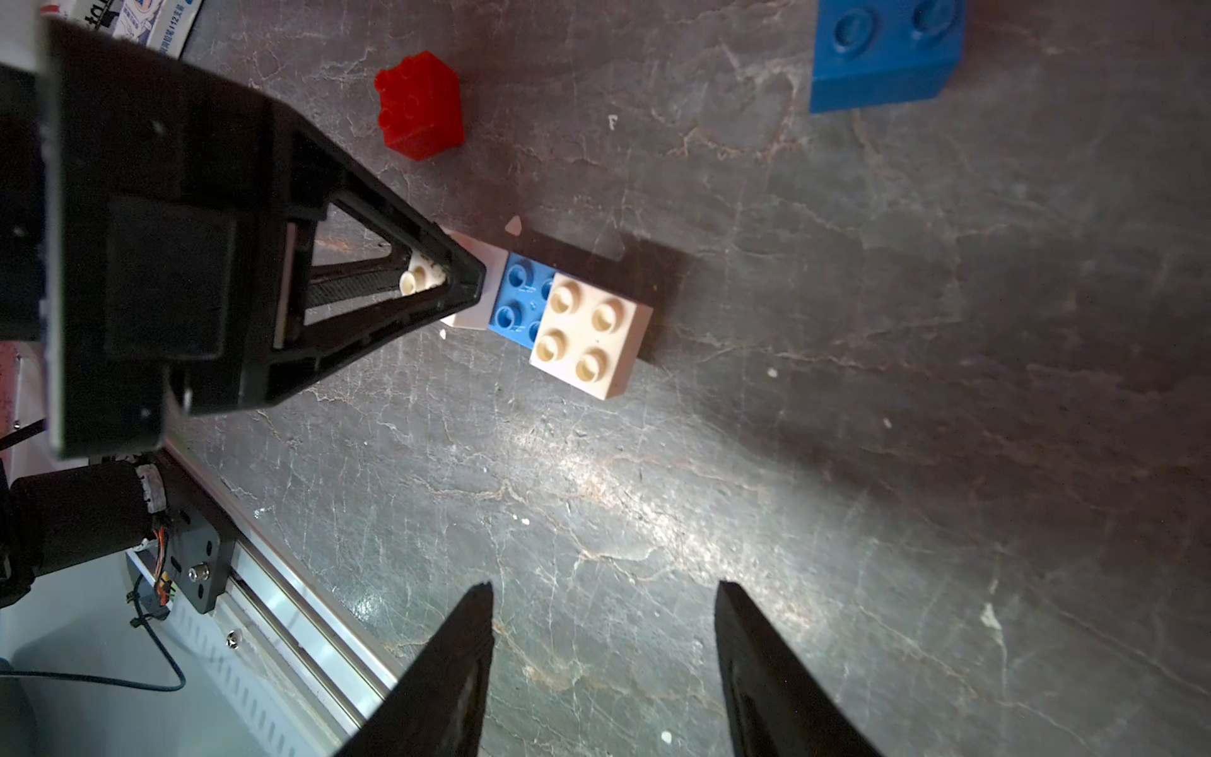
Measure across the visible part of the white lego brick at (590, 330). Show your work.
Physical span ≈ 3.1 cm
Opposite edges: (570, 384), (605, 291)
Span in pixels = √((605 - 570)² + (384 - 291)²) = 99 px
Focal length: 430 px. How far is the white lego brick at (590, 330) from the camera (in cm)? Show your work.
Distance = focal length × physical span / span in pixels = 430 × 3.1 / 99 = 13.5 cm
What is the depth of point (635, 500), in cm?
17.9
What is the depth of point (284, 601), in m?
0.280
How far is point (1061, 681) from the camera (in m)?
0.127
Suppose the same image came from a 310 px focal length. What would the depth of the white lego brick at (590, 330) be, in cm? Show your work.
Distance = focal length × physical span / span in pixels = 310 × 3.1 / 99 = 9.7 cm
